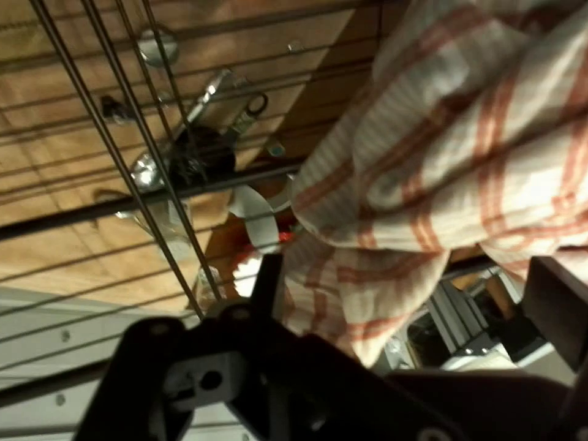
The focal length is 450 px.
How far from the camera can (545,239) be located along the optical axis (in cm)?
19.0

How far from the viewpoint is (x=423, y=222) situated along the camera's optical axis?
183 millimetres

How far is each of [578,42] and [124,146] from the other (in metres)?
0.55

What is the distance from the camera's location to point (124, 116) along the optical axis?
1.834ft

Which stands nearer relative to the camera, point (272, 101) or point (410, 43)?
point (410, 43)

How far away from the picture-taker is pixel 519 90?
0.16 meters

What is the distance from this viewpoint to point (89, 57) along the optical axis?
0.50m

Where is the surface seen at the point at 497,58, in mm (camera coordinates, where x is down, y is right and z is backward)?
(-62, 78, -169)

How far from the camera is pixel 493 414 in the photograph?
82 millimetres

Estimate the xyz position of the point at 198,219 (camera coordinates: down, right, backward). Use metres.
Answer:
(-0.001, -0.146, -0.699)

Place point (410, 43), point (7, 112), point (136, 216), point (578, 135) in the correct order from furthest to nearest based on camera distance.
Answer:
point (136, 216) → point (7, 112) → point (410, 43) → point (578, 135)

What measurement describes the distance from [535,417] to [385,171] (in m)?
0.13

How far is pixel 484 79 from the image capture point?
172 millimetres

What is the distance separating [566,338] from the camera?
12.9 cm

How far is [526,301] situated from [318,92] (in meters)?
0.49

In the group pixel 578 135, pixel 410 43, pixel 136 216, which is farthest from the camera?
pixel 136 216

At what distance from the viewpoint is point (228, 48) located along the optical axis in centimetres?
52.6

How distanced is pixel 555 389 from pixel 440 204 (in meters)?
0.10

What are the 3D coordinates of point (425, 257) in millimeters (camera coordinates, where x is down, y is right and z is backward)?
(17, 60, -202)

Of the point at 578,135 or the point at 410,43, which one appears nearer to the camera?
the point at 578,135

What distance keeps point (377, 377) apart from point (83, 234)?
27.54 inches

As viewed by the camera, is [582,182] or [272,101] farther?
[272,101]

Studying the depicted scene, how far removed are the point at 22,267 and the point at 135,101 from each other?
63.9 cm
